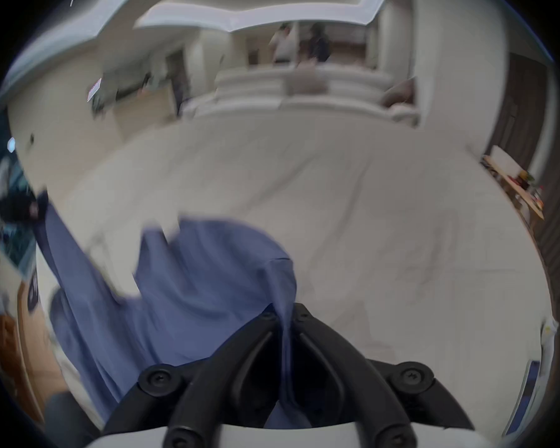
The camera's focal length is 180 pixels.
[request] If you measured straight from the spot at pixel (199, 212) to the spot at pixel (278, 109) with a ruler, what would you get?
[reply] About 1.738 m.
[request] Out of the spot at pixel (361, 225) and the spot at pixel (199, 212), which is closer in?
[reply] The spot at pixel (361, 225).
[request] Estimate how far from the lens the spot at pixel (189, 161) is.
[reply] About 0.388 m.
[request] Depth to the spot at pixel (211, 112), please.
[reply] About 1.728 m.
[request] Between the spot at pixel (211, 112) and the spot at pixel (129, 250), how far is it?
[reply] About 2.105 m.
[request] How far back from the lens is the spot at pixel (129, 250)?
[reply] About 0.216 m.
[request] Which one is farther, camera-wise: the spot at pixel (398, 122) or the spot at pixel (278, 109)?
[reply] The spot at pixel (278, 109).
